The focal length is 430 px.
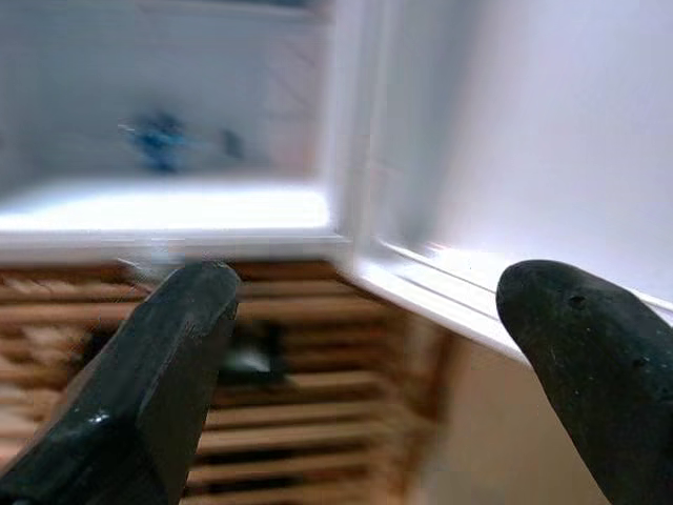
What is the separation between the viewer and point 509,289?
0.097 m

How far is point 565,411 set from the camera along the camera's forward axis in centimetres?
8.0

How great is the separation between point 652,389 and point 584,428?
0.066ft

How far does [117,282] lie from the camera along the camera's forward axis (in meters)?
0.405

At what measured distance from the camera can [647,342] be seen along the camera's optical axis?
63 mm

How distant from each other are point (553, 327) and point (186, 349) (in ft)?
0.217

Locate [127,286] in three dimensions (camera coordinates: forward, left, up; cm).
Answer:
(40.6, 20.1, -3.8)

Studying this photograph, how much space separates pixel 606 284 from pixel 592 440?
28 millimetres

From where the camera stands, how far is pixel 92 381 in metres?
0.060

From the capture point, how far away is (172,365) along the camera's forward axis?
0.207ft

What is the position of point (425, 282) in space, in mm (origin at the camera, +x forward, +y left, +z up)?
(345, -72, -29)

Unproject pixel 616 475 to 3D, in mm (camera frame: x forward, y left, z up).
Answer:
(69, -46, -38)

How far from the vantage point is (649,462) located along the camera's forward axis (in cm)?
6.3

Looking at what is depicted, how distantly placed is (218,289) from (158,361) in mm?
26

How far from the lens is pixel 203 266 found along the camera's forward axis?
91mm

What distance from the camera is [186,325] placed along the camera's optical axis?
2.71 inches

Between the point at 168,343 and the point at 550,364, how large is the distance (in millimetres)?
71
